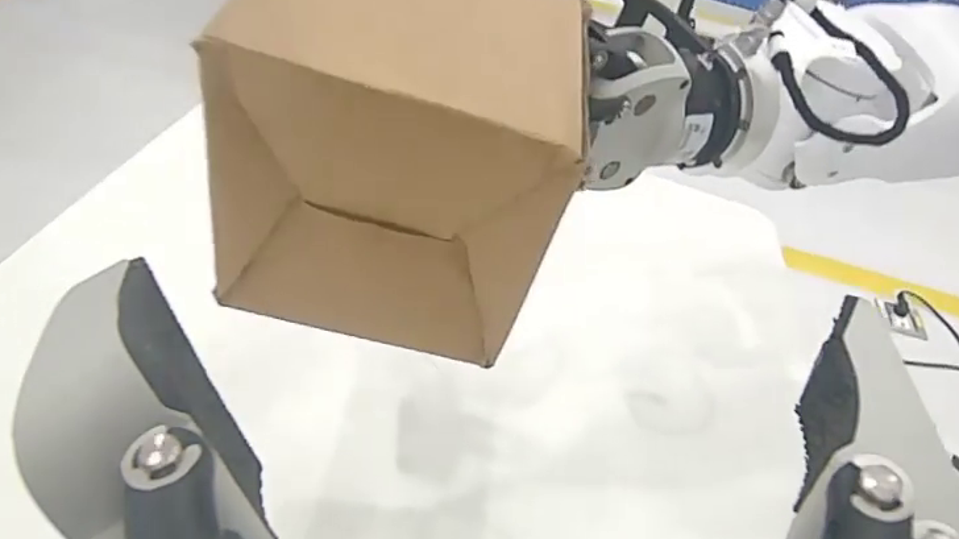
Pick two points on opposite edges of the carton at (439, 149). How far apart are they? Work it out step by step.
Real size ≈ 7.7 cm
Opposite edges: (201, 90), (580, 185)
Size in the image = sqrt((580 - 201)^2 + (185 - 90)^2) = 391 px
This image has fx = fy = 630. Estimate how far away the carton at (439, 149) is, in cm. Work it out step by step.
Distance = focal length * real size / size in the image = 630 * 7.7 / 391 = 12.4 cm
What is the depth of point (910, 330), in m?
1.62
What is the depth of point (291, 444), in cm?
36.3
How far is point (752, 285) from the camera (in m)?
0.59
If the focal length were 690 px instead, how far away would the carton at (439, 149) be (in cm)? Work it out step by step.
Distance = focal length * real size / size in the image = 690 * 7.7 / 391 = 13.6 cm
